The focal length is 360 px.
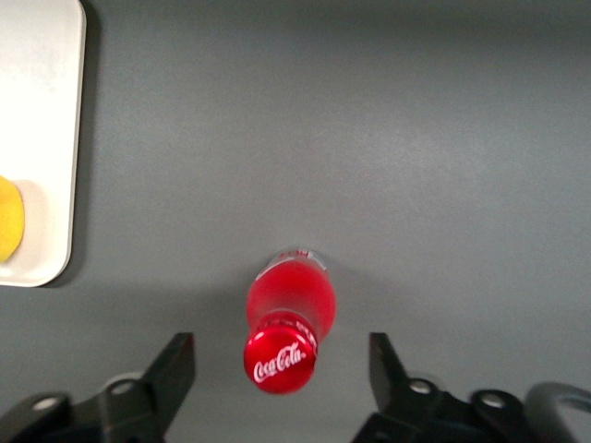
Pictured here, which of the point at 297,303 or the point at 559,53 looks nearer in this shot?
the point at 297,303

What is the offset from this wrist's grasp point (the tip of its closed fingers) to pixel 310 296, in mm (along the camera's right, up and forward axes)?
(15, 17, 18)

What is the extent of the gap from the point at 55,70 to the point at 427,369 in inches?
16.25

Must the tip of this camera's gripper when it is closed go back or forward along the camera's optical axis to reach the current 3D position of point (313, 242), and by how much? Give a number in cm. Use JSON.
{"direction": "forward", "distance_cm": 15.1}

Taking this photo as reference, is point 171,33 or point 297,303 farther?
point 171,33

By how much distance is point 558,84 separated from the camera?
30.4cm

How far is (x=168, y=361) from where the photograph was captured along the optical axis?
120mm

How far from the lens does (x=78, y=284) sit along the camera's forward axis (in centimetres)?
30.7

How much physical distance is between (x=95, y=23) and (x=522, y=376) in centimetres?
48.1

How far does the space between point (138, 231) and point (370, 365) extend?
0.245 meters

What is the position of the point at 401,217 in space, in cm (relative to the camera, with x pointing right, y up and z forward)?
(8.7, 0.4, 30.5)

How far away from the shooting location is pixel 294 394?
1.007ft

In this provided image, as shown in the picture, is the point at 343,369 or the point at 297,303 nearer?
the point at 297,303

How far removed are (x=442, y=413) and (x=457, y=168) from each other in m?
0.253

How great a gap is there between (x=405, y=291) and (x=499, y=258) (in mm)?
85

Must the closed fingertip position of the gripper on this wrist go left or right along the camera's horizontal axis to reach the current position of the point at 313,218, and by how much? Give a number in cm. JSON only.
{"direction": "right", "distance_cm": 2.2}

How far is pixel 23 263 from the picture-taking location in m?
0.305

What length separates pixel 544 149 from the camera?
304mm

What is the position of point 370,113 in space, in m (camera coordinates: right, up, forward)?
(0.061, 0.094, 0.305)

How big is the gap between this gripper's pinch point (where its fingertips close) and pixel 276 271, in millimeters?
51

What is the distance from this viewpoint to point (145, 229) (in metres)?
0.307

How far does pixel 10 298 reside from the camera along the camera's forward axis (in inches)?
12.14

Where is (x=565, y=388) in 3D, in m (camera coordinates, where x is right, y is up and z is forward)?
(0.230, -0.144, 0.305)

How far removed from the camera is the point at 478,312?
306 mm

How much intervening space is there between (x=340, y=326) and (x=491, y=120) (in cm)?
22.0
